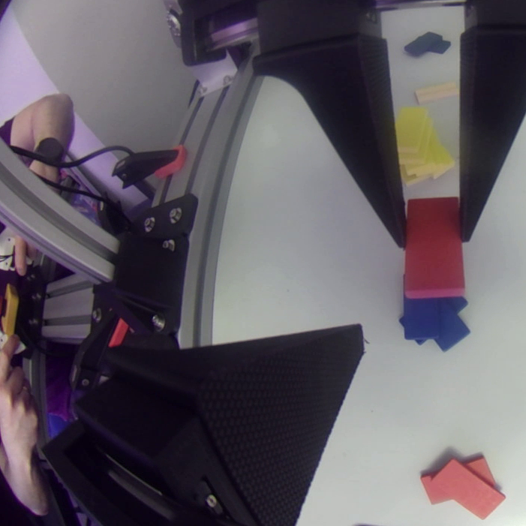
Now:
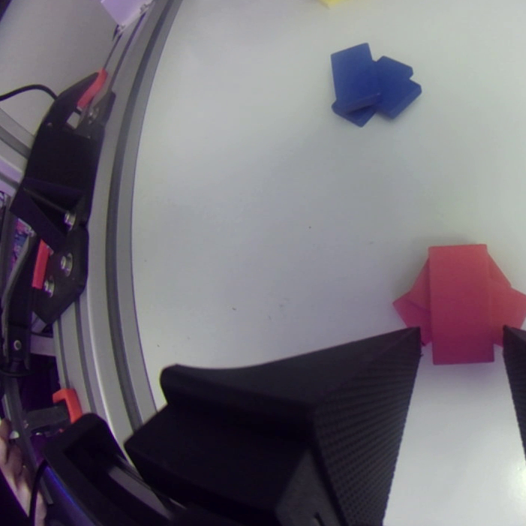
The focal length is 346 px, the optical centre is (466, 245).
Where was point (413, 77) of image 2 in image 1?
[466, 312]
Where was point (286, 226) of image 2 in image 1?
[353, 404]
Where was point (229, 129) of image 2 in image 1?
[308, 295]
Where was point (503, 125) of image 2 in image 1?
[525, 371]
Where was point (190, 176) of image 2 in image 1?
[271, 322]
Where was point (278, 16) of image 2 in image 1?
hidden
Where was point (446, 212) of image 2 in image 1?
[467, 430]
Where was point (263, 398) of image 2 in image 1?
on the gripper
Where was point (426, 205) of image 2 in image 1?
[455, 422]
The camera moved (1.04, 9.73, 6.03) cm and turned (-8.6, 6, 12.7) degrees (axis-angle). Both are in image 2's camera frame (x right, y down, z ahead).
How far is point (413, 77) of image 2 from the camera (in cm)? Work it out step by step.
Match in image 1: (466, 312)
Lens distortion: too large to triangulate
Depth ≈ 16.5 cm
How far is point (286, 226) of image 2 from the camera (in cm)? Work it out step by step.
Match in image 1: (353, 404)
Lens distortion: too large to triangulate
Depth ≈ 14.2 cm
